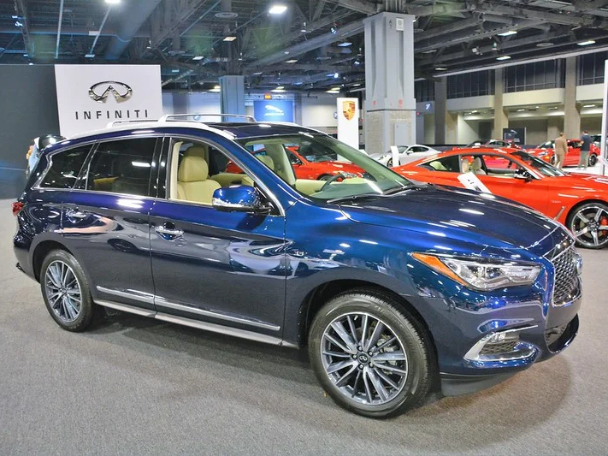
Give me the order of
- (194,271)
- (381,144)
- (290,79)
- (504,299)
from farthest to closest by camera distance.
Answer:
(290,79)
(381,144)
(194,271)
(504,299)

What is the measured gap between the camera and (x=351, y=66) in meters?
36.4

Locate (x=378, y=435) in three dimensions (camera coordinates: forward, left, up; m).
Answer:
(3.13, -0.41, -1.14)

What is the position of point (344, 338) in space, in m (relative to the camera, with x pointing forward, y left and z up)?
(3.30, -0.23, -0.64)

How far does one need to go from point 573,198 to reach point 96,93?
1082 cm

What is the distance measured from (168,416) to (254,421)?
1.73ft

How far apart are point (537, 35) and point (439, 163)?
70.3 feet

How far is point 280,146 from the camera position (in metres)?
4.50

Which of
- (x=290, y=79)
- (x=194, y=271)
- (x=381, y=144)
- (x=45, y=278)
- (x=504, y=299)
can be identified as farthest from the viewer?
(x=290, y=79)

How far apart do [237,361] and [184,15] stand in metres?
17.4

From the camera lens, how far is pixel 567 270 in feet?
11.1

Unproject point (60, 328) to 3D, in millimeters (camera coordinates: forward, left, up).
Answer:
(5075, 2169, -898)

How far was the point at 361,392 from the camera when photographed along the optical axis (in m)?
3.37

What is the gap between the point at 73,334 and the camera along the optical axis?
16.2 feet

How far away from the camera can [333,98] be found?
53379mm

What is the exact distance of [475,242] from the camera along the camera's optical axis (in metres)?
3.05

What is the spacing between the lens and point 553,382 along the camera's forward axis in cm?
371

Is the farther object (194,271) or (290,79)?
(290,79)

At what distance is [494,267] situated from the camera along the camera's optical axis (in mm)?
2966

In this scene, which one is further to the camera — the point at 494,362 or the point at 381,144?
the point at 381,144

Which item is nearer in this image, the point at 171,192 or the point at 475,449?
the point at 475,449

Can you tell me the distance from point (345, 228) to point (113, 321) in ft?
9.51

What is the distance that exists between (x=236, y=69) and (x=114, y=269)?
2957 cm
